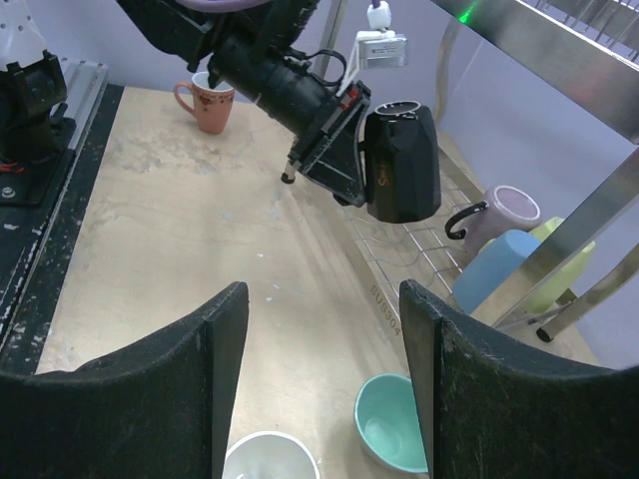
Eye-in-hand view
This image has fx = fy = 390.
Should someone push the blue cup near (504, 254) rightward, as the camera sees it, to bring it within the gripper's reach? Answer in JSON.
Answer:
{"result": "no"}
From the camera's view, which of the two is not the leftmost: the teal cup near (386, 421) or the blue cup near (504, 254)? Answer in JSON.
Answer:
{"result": "the blue cup"}
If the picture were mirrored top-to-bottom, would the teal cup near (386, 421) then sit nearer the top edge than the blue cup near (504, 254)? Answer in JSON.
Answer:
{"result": "yes"}
